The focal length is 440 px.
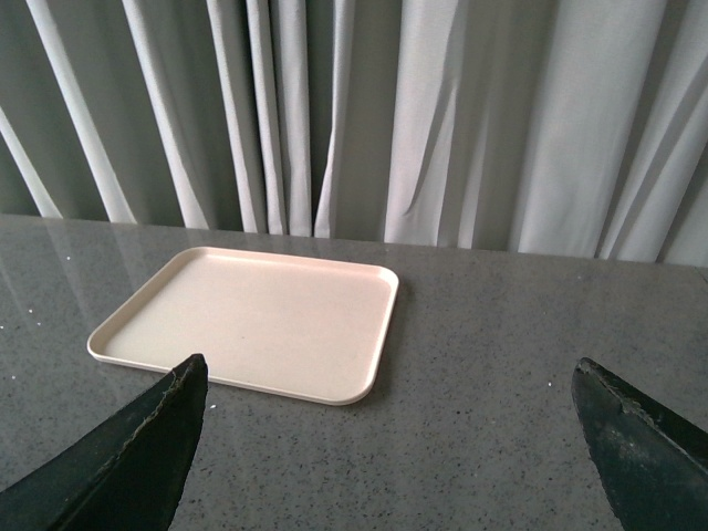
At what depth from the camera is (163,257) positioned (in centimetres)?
62.7

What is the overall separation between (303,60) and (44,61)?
0.388m

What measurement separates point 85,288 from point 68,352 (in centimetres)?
13.0

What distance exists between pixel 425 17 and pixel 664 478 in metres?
0.479

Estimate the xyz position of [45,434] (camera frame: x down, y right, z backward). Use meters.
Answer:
(0.139, -0.263, -0.372)

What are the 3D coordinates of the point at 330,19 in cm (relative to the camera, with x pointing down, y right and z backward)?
(-28.8, -2.8, -50.1)

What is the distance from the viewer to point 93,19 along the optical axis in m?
0.569

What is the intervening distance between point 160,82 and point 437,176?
376 mm

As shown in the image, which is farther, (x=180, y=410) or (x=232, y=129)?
(x=232, y=129)

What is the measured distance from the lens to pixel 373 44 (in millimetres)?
509

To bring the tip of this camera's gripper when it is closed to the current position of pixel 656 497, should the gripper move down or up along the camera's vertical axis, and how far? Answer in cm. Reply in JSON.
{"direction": "down", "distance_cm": 1.7}

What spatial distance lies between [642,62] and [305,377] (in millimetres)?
460

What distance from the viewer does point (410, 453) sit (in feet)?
1.158

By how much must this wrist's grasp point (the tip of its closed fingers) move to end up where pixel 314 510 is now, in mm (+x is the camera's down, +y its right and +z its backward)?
(150, -36, -213)

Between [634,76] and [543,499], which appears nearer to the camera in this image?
[543,499]

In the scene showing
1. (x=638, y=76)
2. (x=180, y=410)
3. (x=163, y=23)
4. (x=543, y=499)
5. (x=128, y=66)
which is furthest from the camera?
(x=128, y=66)

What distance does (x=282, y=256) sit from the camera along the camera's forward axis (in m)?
0.597

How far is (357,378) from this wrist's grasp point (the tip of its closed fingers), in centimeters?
33.2

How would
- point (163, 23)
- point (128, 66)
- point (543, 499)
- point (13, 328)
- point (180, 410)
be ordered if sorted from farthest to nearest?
point (128, 66) → point (163, 23) → point (13, 328) → point (543, 499) → point (180, 410)

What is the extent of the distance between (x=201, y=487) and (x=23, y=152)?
0.617 metres

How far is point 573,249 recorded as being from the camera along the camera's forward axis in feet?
1.943

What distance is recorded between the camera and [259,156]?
0.621 meters

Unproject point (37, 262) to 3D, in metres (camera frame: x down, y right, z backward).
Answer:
(-0.011, -0.450, -0.618)

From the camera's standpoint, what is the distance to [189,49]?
56.8 centimetres

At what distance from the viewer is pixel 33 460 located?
0.350 m

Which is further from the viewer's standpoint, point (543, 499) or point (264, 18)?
point (264, 18)

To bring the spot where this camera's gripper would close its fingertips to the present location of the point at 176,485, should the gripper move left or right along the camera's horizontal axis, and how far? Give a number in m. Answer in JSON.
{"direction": "left", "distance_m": 0.042}
